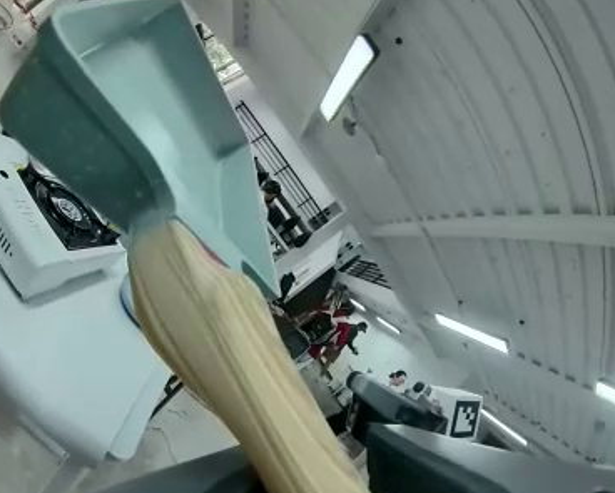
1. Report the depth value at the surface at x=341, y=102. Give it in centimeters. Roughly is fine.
246 centimeters
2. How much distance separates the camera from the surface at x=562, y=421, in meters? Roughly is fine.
2.00 meters
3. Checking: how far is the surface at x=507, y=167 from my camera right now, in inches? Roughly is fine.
65 inches
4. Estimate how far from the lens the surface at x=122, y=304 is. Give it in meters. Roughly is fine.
0.62 meters
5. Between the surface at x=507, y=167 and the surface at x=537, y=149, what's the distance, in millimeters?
319 millimeters
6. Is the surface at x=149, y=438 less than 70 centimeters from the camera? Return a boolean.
false
